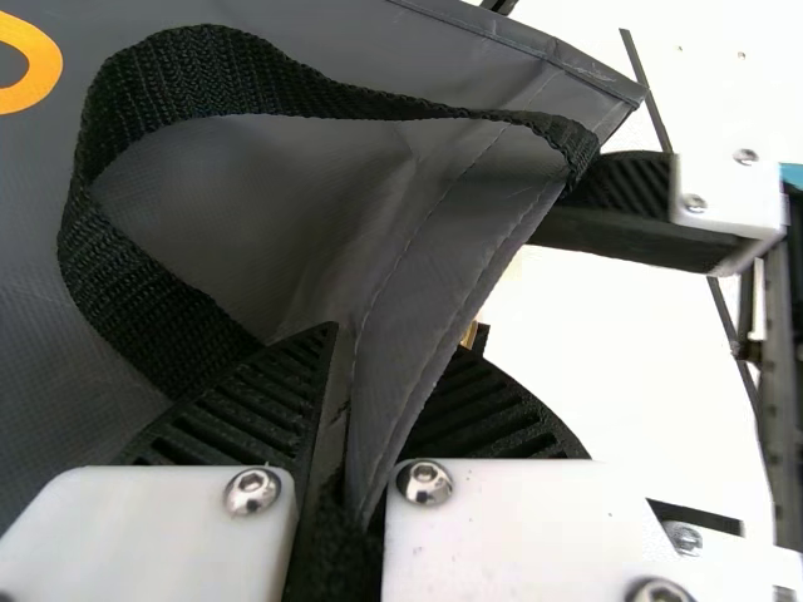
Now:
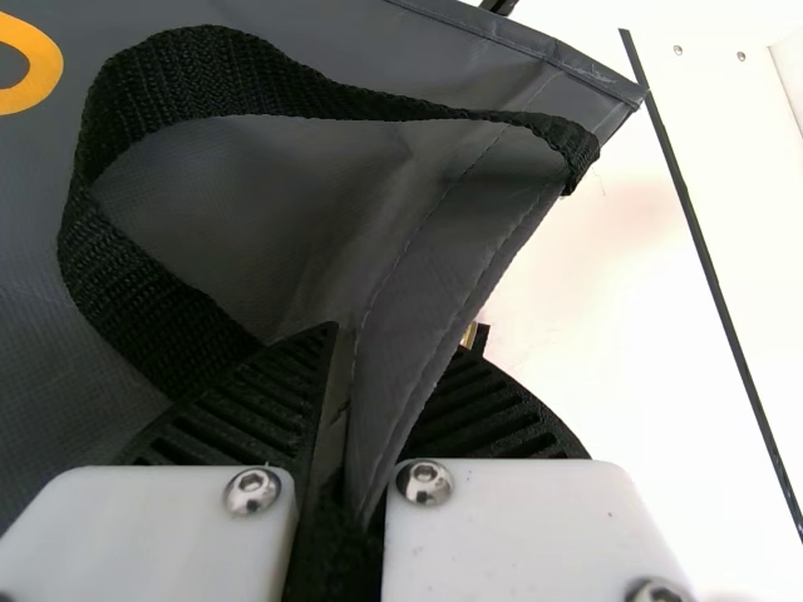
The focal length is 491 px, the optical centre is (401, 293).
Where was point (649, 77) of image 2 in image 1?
[648, 76]
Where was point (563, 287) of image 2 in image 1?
[563, 287]
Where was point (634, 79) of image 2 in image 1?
[634, 78]
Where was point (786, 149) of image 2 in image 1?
[786, 149]
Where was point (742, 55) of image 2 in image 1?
[742, 55]
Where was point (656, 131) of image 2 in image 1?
[657, 130]
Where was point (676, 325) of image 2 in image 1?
[676, 324]
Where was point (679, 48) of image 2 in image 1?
[680, 48]
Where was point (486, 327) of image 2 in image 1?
[486, 327]
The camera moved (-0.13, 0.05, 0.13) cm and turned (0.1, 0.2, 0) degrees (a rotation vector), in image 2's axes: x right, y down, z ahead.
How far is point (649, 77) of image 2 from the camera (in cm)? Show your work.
In image 1: (648, 76)
Lens distortion: small
Without the rotation = (648, 76) rotated by (-0.1, -0.2, 0) degrees = (646, 77)
Parallax in x = 646 - 649 = -3 px, too small to triangulate
Depth ≈ 53.1 cm
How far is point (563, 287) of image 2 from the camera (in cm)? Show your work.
In image 1: (563, 287)
Lens distortion: small
Without the rotation = (563, 287) rotated by (-0.1, -0.2, 0) degrees = (561, 288)
Parallax in x = 561 - 563 = -2 px, too small to triangulate
Depth ≈ 40.8 cm
